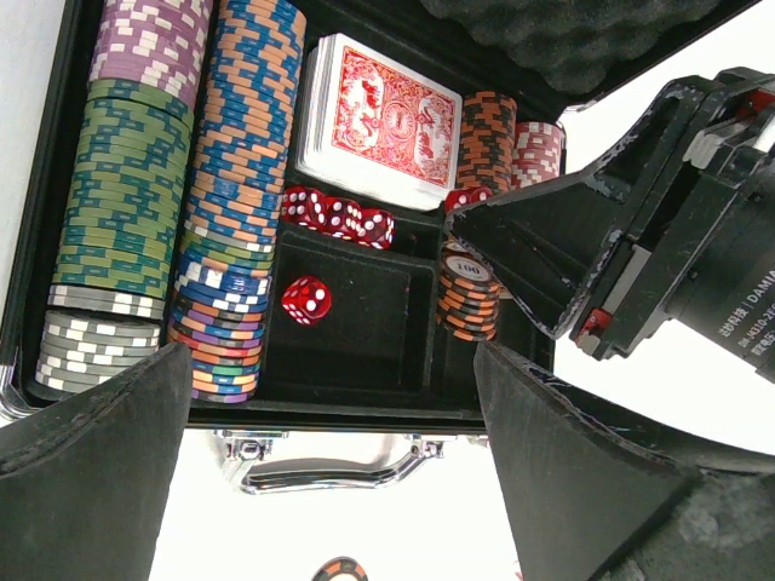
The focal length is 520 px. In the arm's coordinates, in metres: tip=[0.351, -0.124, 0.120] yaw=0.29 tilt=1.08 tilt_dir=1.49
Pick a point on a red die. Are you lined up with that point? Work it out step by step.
Red die: at (305, 299)
Where the gripper would land if lowered straight down: (241, 349)
Gap right in the picture ~ 0.041 m
Gap up in the picture ~ 0.022 m
Picture right, in the arm's axes = (cos(yaw), sin(yaw)) = (cos(0.29), sin(0.29)) = (0.958, 0.286)
Picture up, in the arm's axes = (-sin(yaw), cos(yaw)) = (-0.286, 0.958)
Move = gap right * picture right + gap up * picture up = 0.041 * (0.958, 0.286) + 0.022 * (-0.286, 0.958) = (0.033, 0.033) m
Goal = tip + move = (0.351, -0.124) + (0.033, 0.033) = (0.384, -0.091) m
Length of the move = sqrt(0.033**2 + 0.033**2) = 0.047 m
Lined up (within 0.02 m)? 0.047 >= 0.02, so no
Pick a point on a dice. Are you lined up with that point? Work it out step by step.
Dice: at (342, 208)
Where the gripper would land if lowered straight down: (241, 349)
Gap right in the picture ~ 0.058 m
Gap up in the picture ~ 0.067 m
Picture right, in the arm's axes = (cos(yaw), sin(yaw)) = (cos(0.29), sin(0.29)) = (0.958, 0.286)
Picture up, in the arm's axes = (-sin(yaw), cos(yaw)) = (-0.286, 0.958)
Move = gap right * picture right + gap up * picture up = 0.058 * (0.958, 0.286) + 0.067 * (-0.286, 0.958) = (0.036, 0.081) m
Goal = tip + move = (0.351, -0.124) + (0.036, 0.081) = (0.387, -0.043) m
Length of the move = sqrt(0.036**2 + 0.081**2) = 0.089 m
Lined up (within 0.02 m)? 0.089 >= 0.02, so no
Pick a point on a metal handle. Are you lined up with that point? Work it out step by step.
Metal handle: at (248, 444)
Where the gripper would land if lowered straight down: (241, 349)
Gap right in the picture ~ 0.010 m
Gap up in the picture ~ -0.041 m
Picture right, in the arm's axes = (cos(yaw), sin(yaw)) = (cos(0.29), sin(0.29)) = (0.958, 0.286)
Picture up, in the arm's axes = (-sin(yaw), cos(yaw)) = (-0.286, 0.958)
Move = gap right * picture right + gap up * picture up = 0.010 * (0.958, 0.286) + (-0.041) * (-0.286, 0.958) = (0.021, -0.036) m
Goal = tip + move = (0.351, -0.124) + (0.021, -0.036) = (0.372, -0.160) m
Length of the move = sqrt(0.021**2 + (-0.036)**2) = 0.042 m
Lined up (within 0.02 m)? 0.042 >= 0.02, so no
